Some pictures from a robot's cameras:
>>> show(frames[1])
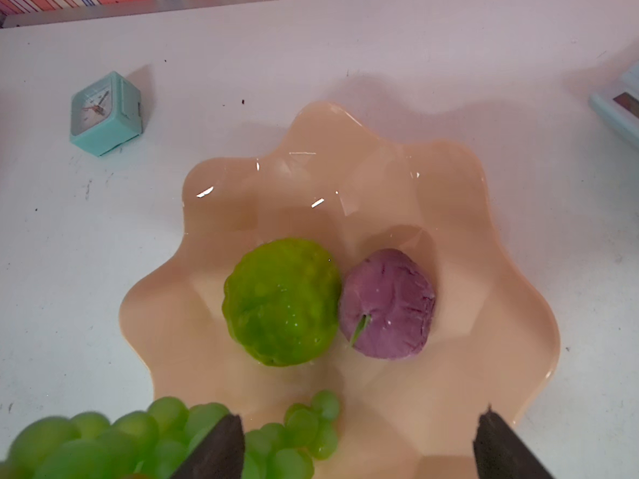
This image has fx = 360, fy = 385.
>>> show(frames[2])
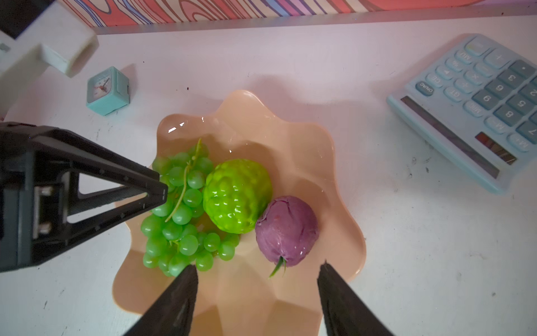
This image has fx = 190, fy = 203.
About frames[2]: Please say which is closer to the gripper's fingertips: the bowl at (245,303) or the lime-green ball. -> The lime-green ball.
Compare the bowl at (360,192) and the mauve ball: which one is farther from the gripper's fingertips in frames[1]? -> The bowl.
